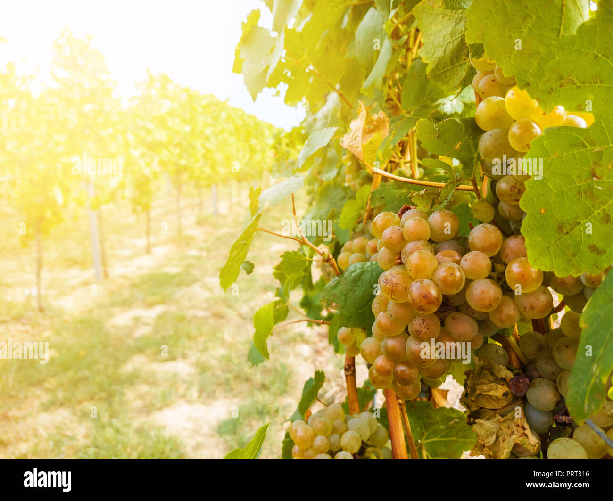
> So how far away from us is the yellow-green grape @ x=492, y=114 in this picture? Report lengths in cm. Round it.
21 centimeters
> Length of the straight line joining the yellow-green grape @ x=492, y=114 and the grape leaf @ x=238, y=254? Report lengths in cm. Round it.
16 centimeters
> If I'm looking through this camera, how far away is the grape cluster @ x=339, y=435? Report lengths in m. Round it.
0.32 meters
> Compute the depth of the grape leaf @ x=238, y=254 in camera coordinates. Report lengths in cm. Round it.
30 centimeters
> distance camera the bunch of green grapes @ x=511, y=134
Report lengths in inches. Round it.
8 inches
